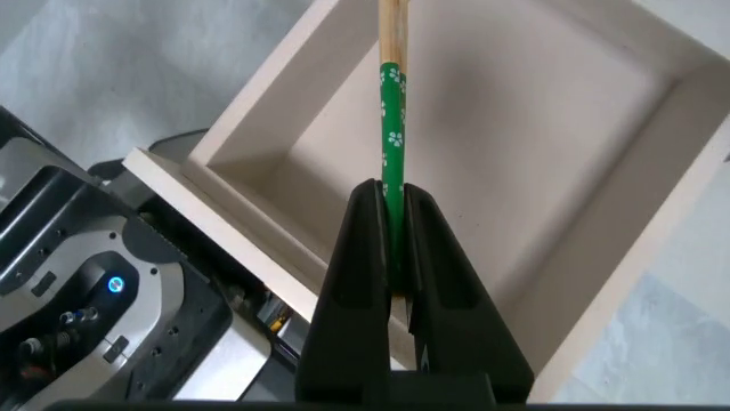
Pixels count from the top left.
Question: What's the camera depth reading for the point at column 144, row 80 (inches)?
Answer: about 35.8 in

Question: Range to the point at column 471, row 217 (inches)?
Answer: about 17.9 in

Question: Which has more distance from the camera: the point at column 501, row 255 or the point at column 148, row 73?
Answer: the point at column 148, row 73

